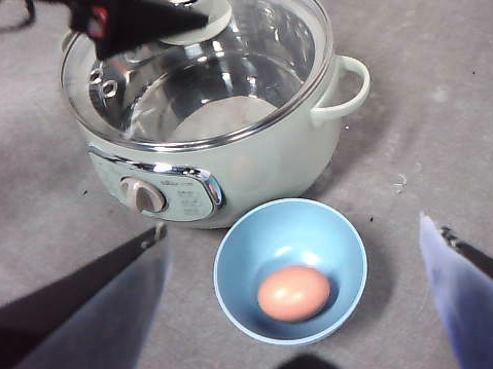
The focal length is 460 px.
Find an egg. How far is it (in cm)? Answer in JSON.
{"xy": [293, 292], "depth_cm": 36.7}
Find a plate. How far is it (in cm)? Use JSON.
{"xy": [232, 252], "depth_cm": 38.9}
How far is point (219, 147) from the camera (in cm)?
34.4
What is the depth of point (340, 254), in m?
0.397
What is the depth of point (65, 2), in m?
0.328
